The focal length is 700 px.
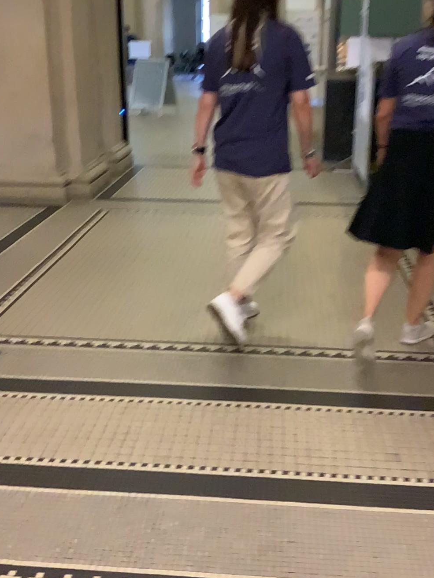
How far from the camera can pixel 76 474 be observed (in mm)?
2346

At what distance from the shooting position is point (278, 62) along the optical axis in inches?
114

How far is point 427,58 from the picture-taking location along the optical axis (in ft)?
8.99

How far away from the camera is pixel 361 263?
433 cm

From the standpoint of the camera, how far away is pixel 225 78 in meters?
3.05

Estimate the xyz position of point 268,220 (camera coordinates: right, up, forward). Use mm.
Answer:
(243, 322, 3281)

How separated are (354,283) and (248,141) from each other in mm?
1307

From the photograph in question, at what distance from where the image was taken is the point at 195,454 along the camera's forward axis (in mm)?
2459

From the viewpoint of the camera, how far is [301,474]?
234 centimetres

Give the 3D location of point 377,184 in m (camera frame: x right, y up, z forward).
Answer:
(0.69, 0.45, 2.97)

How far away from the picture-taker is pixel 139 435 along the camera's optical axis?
258 centimetres

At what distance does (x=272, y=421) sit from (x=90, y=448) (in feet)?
2.21

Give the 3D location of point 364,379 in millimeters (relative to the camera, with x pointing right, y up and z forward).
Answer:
(617, -375, 2961)

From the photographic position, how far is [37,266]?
14.0ft

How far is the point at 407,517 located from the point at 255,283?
6.59 ft

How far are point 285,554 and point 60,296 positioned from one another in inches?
86.6

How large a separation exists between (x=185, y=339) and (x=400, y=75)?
1.52 metres
